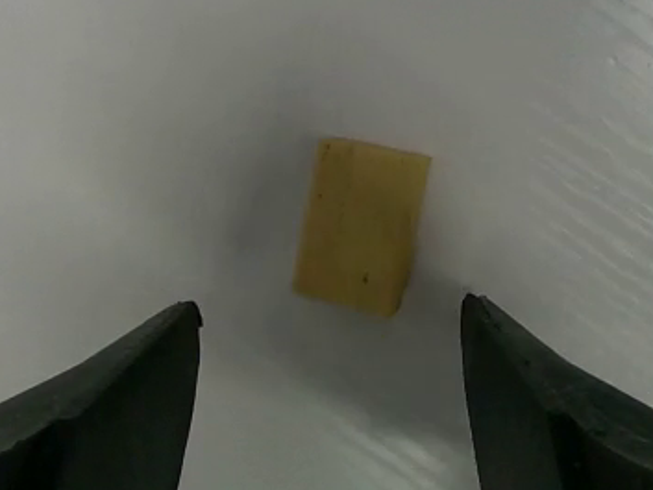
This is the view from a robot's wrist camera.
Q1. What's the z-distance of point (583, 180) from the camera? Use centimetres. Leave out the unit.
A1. 14.2

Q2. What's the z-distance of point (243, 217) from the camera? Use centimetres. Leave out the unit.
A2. 16.1

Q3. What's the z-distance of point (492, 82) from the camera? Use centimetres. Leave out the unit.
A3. 14.3

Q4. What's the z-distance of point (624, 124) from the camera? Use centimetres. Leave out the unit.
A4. 13.9

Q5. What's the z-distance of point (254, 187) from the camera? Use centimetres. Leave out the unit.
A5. 15.9

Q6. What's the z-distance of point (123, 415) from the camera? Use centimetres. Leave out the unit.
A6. 10.3

